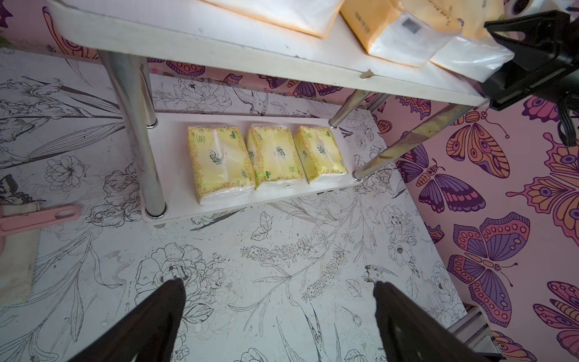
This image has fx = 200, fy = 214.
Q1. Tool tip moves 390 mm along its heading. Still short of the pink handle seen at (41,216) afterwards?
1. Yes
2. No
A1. 2

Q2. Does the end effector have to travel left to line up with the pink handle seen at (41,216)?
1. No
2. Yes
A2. 2

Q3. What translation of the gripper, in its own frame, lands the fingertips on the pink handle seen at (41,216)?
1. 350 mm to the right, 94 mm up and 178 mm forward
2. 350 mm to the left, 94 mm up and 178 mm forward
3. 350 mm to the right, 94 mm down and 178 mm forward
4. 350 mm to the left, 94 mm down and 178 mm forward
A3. 4

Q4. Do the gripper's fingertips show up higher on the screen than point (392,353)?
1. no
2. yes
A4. 2

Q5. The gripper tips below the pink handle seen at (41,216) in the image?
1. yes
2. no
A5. 1

